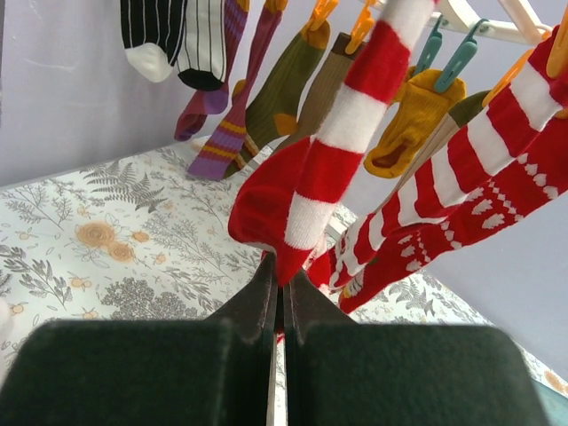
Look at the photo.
Q1. Which is the more faraway one, point (220, 377) or point (187, 21)? Answer in a sentence.
A1. Between point (220, 377) and point (187, 21), the one lying at greater depth is point (187, 21).

Q2. Estimate how far from the lens point (454, 177) is. Answer in a sentence.
A2. From where the picture was taken, point (454, 177) is about 8.2in away.

Q3. Guess how far point (197, 236) is from the lens. Answer in a sentence.
A3. From where the picture was taken, point (197, 236) is about 21.0in away.

Q4. How far is point (197, 236) to point (306, 281)? Answer in a sentence.
A4. Point (197, 236) and point (306, 281) are 17.7in apart.

Q5. How far off is point (116, 358) from whoever took this picture? Answer in a sentence.
A5. The distance between the lens and point (116, 358) is 1.3in.

Q6. Depth difference? point (171, 181) vs. point (306, 281). Answer in a sentence.
A6. Relative to point (306, 281), point (171, 181) is further back by 19.3in.

